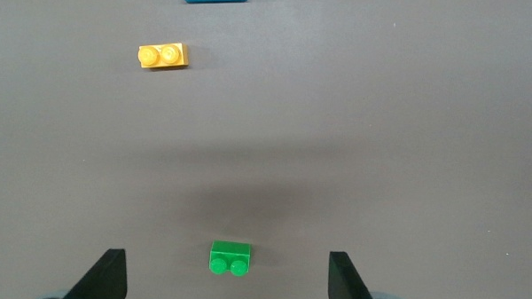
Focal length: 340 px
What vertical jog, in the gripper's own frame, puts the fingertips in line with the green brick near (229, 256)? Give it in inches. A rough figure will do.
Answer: Shift 7 in down.
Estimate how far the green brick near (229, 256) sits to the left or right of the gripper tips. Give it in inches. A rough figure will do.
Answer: Looks like 1 in left.
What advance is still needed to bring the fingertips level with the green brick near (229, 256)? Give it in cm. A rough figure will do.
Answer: The green brick near (229, 256) is 36 cm ahead.
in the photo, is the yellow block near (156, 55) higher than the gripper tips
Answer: Yes.
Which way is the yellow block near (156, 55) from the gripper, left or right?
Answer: For the yellow block near (156, 55), it's left.
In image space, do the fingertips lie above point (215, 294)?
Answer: Yes.
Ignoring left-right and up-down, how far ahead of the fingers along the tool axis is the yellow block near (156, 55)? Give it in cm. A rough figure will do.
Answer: Roughly 35 cm.
